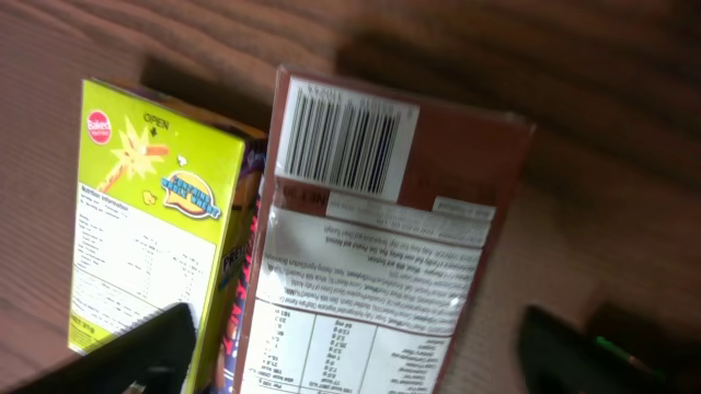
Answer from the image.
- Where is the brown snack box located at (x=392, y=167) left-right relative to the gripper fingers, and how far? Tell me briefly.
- Maybe 12 millimeters to the right.
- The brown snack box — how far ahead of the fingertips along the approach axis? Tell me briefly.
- 24 millimeters from the fingertips.
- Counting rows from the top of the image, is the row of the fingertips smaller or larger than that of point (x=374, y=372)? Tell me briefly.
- The row number is smaller for the fingertips.
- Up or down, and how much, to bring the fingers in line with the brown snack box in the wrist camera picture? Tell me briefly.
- Just 35 millimeters up.
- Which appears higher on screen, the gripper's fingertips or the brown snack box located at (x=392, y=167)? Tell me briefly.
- In the photo, the brown snack box located at (x=392, y=167) appears higher than the gripper's fingertips.
